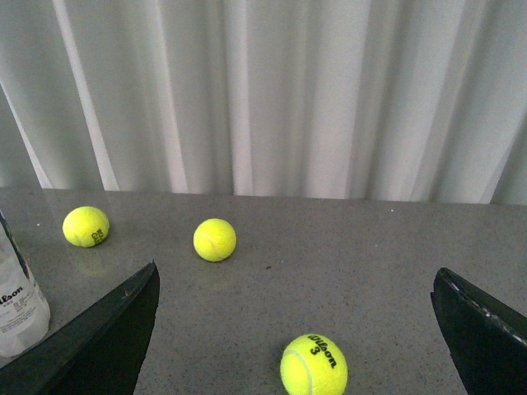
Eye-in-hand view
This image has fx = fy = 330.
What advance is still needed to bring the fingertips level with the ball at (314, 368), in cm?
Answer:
11.2
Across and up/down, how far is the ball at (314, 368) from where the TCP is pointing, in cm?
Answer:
right by 3.9, then down by 22.0
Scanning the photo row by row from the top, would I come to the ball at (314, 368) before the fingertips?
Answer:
no
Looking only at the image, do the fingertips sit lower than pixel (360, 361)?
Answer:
no
